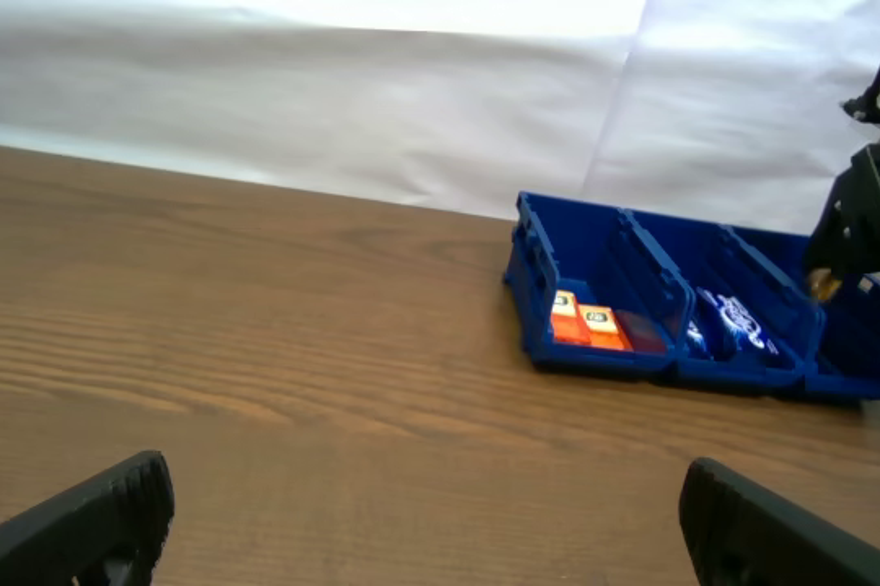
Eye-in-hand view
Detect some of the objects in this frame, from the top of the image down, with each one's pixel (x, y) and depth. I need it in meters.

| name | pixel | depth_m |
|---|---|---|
| orange and white box | [602, 324] | 0.400 |
| orange and white box | [567, 326] | 0.391 |
| blue snack bag | [727, 329] | 0.387 |
| blue snack bag | [698, 347] | 0.389 |

